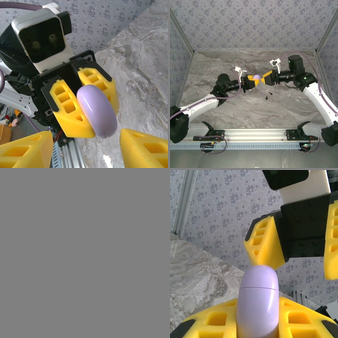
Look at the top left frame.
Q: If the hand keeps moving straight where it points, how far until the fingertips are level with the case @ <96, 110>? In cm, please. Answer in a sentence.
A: The fingertips would draw level with the case @ <96, 110> after a forward move of 1.7 cm.
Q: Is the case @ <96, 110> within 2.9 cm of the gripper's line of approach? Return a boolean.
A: true
